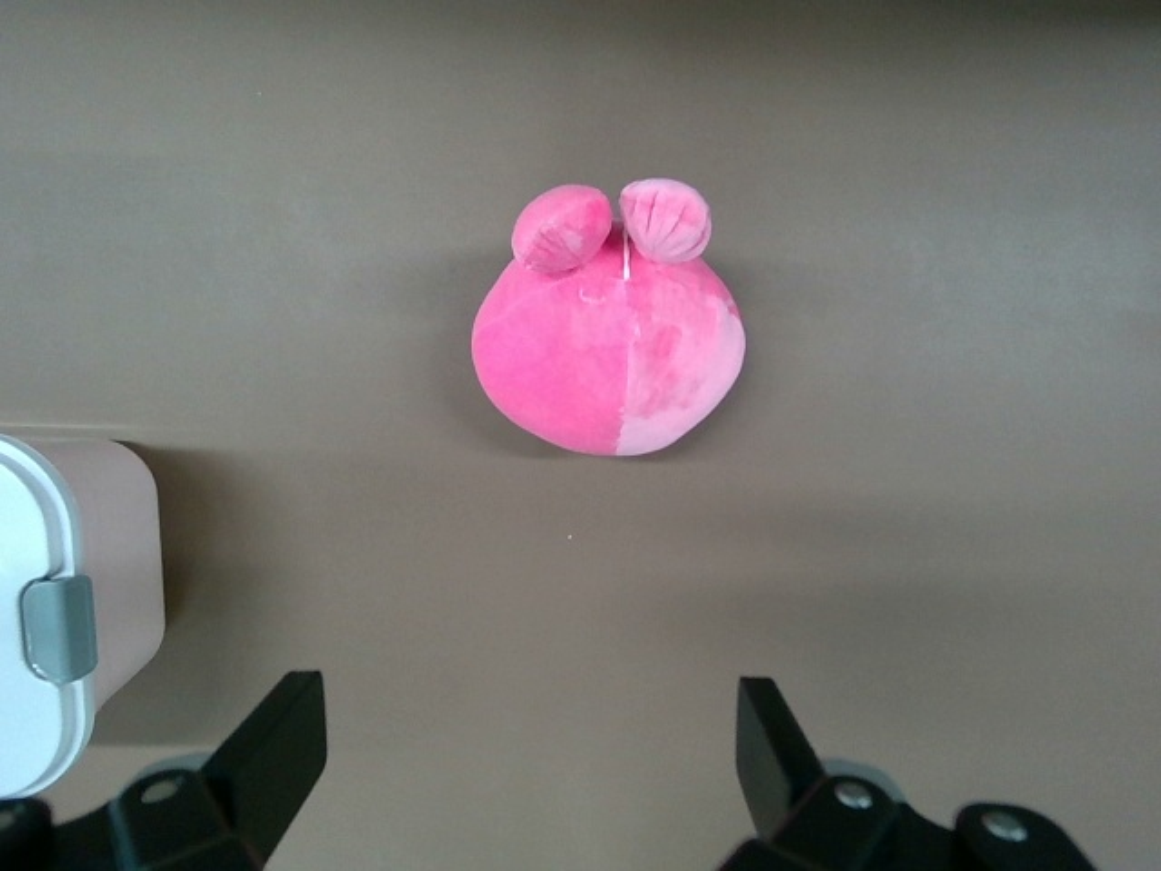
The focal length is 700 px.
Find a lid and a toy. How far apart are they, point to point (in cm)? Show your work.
Lid: pixel (46, 599), depth ≈ 41.6 cm
Toy: pixel (606, 334), depth ≈ 42.1 cm
Gap across the image ≈ 37.1 cm
Depth gap = 42.1 - 41.6 = 0.5 cm
Distance = √(gap across the image² + depth gap²) = √(37.1² + 0.5²) = 37.1 cm
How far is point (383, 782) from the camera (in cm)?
60.6
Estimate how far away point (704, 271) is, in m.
0.448
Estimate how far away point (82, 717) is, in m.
0.444
